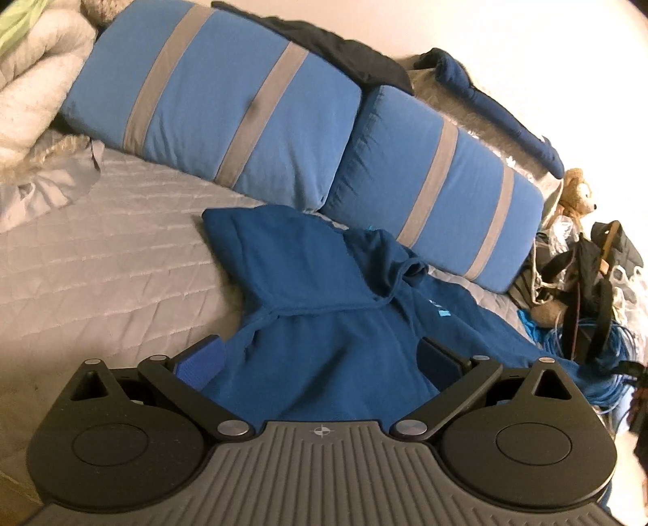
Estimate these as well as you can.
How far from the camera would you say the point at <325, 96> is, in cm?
49.2 cm.

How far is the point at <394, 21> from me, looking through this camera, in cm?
63.4 cm.

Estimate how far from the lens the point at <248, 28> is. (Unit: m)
0.403 m.

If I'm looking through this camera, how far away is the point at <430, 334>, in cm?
39.9 cm.

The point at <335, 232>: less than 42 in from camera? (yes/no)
Yes.

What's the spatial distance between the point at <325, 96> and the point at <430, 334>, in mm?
449 mm.

